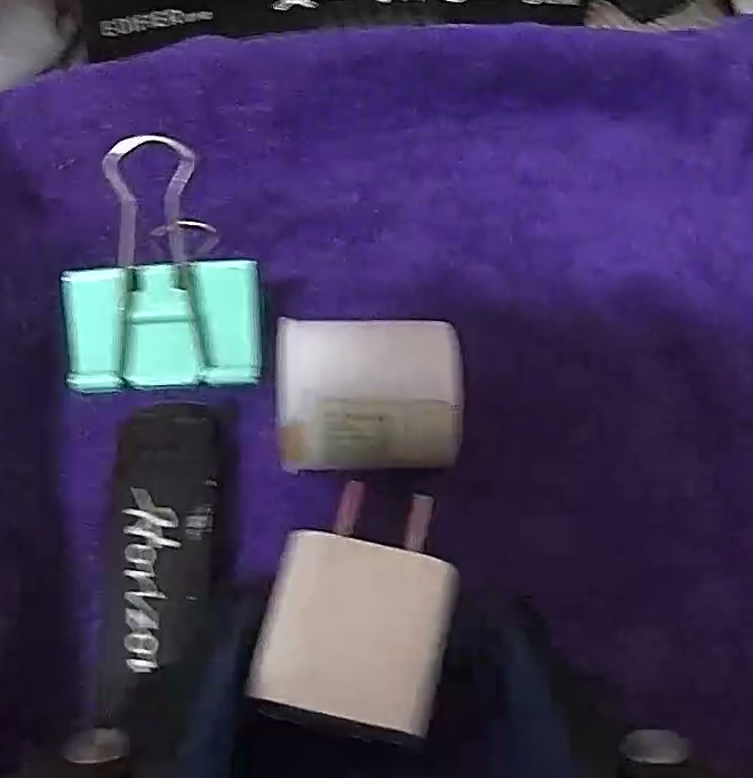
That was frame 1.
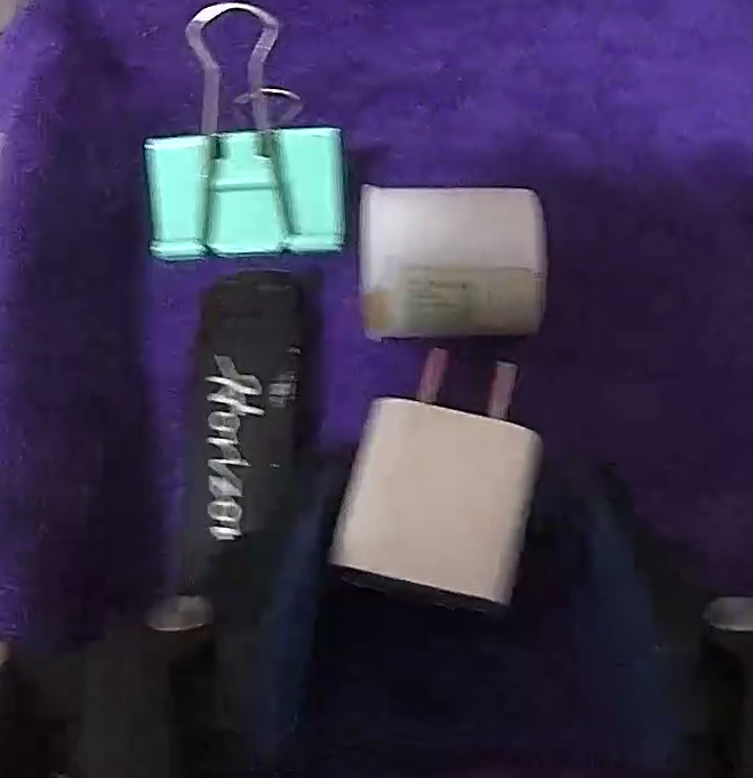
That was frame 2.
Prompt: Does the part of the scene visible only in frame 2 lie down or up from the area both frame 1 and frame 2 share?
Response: down

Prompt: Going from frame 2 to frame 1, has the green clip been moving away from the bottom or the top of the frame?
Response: the top

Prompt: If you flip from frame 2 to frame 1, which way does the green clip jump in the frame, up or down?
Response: down

